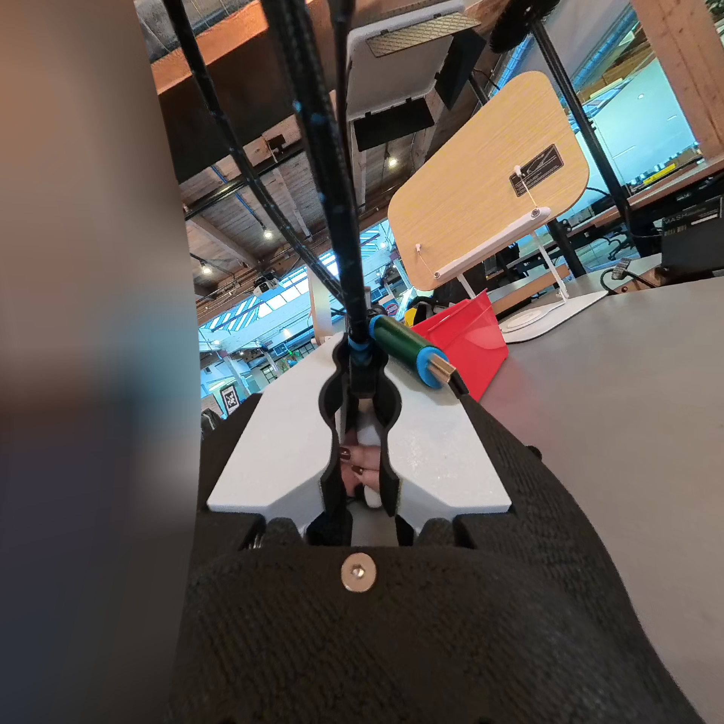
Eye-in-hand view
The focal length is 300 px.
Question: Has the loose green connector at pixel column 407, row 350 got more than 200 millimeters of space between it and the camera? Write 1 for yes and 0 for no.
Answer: 0

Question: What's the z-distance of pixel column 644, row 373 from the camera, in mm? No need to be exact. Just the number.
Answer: 234

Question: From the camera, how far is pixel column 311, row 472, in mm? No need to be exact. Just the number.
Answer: 71

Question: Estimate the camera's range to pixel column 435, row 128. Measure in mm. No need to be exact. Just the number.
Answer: 4691

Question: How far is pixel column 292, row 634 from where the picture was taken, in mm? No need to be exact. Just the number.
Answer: 43

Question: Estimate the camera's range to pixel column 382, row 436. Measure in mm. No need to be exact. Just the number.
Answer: 234

